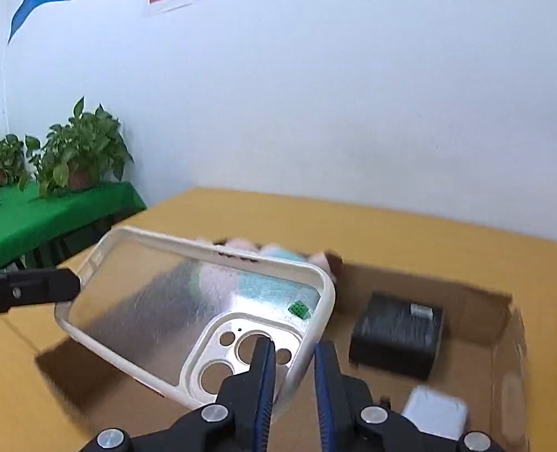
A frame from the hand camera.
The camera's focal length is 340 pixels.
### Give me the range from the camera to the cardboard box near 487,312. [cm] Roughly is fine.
36 centimetres

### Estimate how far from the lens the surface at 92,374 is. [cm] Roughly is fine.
31 centimetres

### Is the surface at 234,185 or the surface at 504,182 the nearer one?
The surface at 504,182

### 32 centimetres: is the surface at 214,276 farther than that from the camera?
No

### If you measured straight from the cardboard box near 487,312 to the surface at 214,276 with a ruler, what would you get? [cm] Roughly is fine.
37 centimetres

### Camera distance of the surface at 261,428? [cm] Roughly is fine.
8 centimetres

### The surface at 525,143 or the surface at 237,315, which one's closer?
The surface at 237,315

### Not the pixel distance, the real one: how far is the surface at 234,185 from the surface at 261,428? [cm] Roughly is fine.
103 centimetres

